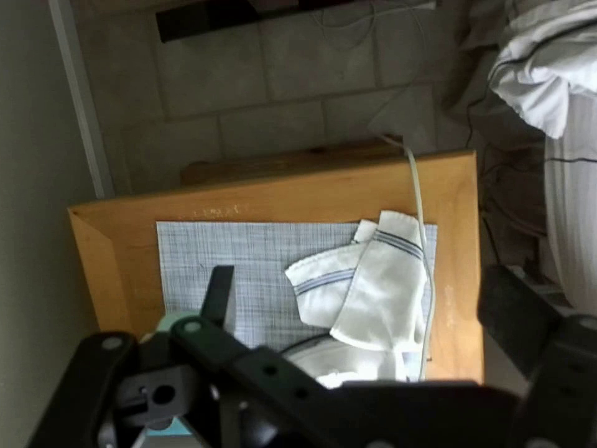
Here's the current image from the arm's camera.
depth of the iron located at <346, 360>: 0.72 m
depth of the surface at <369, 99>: 1.33 m
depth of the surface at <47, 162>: 1.16 m
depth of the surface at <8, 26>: 1.08 m
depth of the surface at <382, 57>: 1.30 m
